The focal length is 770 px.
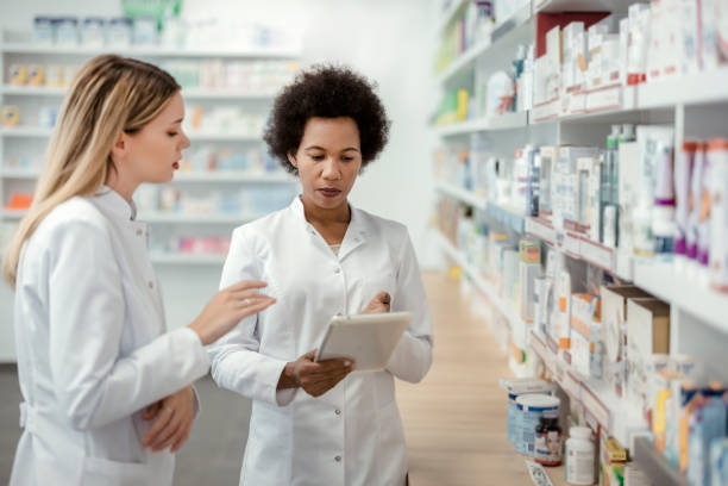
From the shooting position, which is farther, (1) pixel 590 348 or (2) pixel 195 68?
(2) pixel 195 68

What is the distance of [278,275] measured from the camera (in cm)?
204

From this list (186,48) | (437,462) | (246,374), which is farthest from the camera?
(186,48)

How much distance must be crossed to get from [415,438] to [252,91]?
471 cm

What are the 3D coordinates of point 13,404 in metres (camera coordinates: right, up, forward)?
(-2.63, -1.21, 5.78)

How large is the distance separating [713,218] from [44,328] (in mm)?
1280

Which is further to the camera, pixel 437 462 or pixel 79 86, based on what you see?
pixel 437 462

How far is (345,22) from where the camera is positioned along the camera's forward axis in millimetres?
7395

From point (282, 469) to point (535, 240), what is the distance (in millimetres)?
1425

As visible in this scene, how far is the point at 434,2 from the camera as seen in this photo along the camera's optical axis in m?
7.37

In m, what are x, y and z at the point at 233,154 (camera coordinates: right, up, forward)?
(-1.18, 0.80, 6.97)

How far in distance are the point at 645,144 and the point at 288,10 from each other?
6272mm

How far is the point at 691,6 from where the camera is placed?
1.39 metres

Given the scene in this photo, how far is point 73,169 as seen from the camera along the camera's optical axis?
1.63 metres

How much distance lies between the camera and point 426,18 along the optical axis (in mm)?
7461

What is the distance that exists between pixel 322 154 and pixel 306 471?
846 millimetres

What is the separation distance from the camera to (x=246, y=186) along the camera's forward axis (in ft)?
23.1

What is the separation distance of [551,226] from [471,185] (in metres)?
2.25

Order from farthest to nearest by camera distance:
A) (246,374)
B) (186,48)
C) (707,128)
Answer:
(186,48), (246,374), (707,128)

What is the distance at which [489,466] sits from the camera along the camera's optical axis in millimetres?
2340

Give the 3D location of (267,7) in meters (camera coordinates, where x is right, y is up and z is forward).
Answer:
(-0.93, 2.26, 7.42)

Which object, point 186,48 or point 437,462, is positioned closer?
point 437,462

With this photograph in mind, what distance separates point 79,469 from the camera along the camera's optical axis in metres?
1.58
